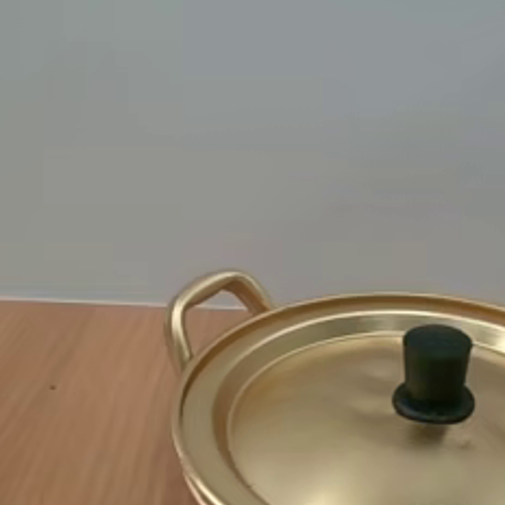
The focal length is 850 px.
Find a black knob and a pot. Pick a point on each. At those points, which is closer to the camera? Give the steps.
Black knob: at (436, 395), depth ≈ 27.0 cm
Pot: at (499, 503), depth ≈ 24.3 cm
Compare the depths: 24.3 < 27.0
Closer to the camera: pot
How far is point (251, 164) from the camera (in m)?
0.46
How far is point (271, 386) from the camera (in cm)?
29.9
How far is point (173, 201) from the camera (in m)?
0.47
